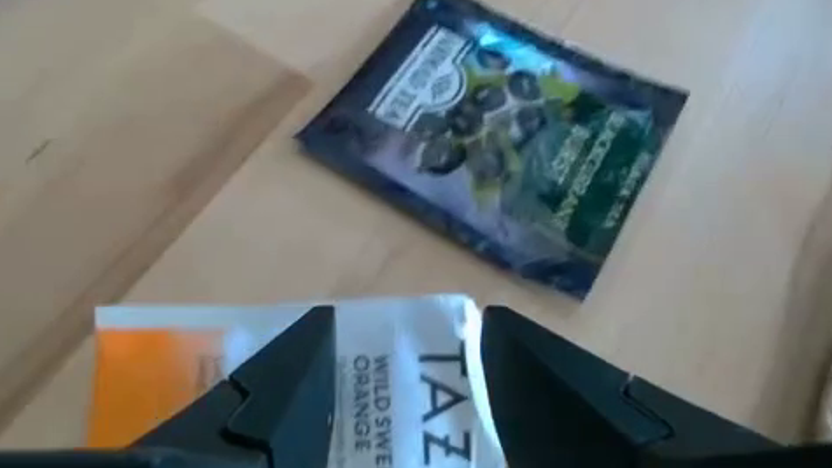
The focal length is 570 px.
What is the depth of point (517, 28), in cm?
15.4
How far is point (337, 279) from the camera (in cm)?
12.7
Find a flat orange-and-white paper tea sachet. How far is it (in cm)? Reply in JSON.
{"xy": [396, 414], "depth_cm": 11.1}
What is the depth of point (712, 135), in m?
0.144
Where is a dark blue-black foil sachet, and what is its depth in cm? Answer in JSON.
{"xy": [505, 135], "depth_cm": 14.0}
